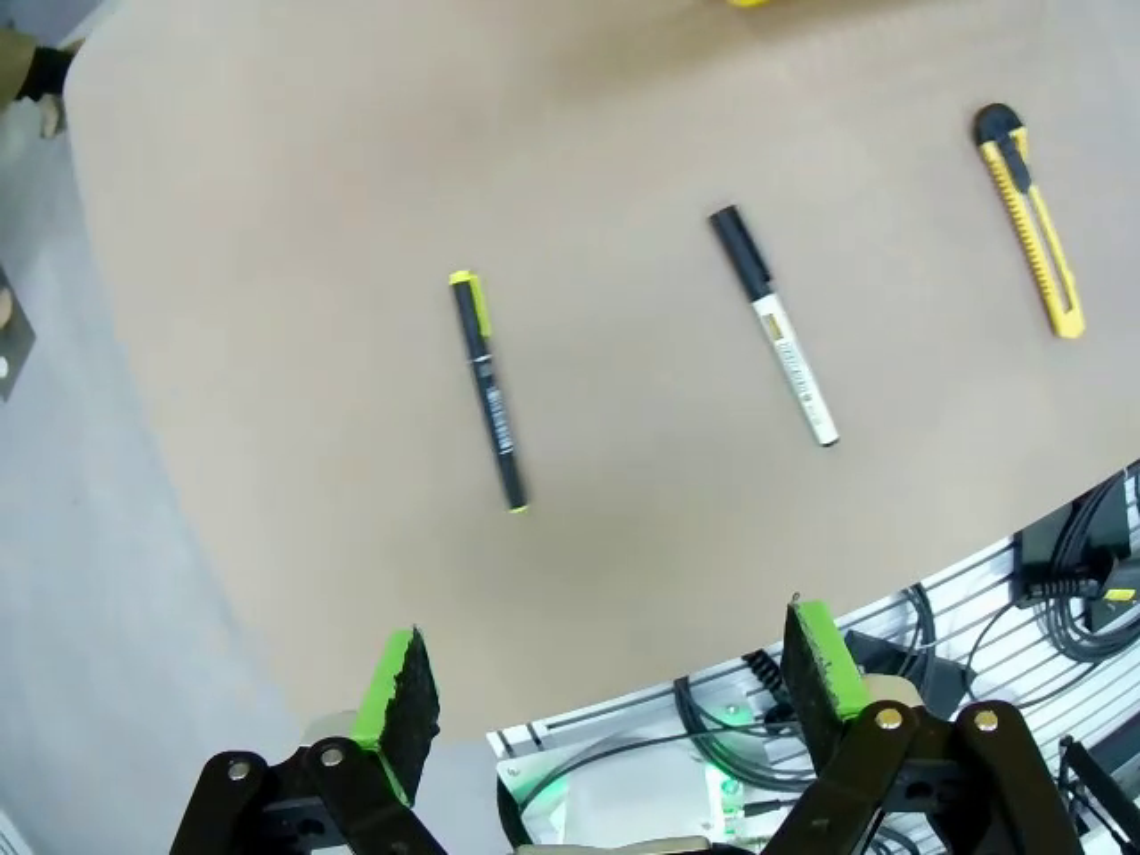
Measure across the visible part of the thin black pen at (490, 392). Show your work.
Physical size ≈ 13.3 cm
Edge pixels: (461, 272), (520, 511)
Apparent size = √((520 - 461)² + (511 - 272)²) = 246 px
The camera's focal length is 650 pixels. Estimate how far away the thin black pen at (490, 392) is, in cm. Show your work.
Depth = focal length · physical size / apparent size = 650 · 13.3 / 246 = 35.1 cm
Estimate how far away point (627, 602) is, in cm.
36.3
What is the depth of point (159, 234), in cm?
35.6
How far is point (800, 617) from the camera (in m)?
0.12
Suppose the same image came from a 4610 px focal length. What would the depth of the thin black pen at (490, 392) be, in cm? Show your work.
Depth = focal length · physical size / apparent size = 4610 · 13.3 / 246 = 249.2 cm
